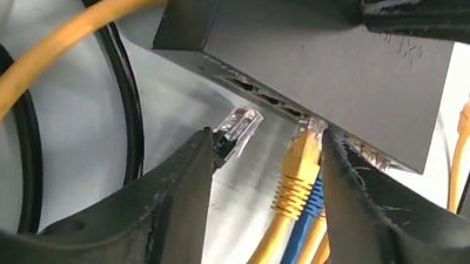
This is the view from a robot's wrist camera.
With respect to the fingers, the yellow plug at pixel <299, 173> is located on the right.
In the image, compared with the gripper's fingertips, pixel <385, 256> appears lower.
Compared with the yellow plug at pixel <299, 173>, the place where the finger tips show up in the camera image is higher.
